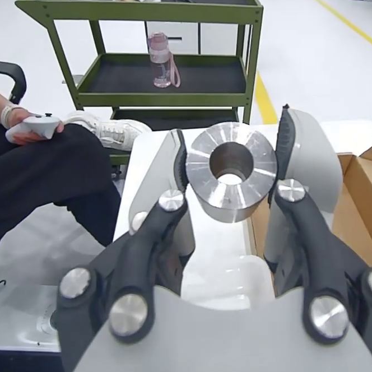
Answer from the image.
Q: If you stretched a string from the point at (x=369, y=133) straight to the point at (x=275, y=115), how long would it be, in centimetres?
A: about 100.4 cm
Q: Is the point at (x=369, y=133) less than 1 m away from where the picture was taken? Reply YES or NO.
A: YES
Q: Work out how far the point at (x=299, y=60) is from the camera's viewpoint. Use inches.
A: about 74.9 in
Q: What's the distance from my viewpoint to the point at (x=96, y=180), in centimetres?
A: about 61.8 cm
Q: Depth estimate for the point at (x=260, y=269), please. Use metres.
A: about 0.331 m
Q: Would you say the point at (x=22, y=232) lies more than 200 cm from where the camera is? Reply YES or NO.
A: NO
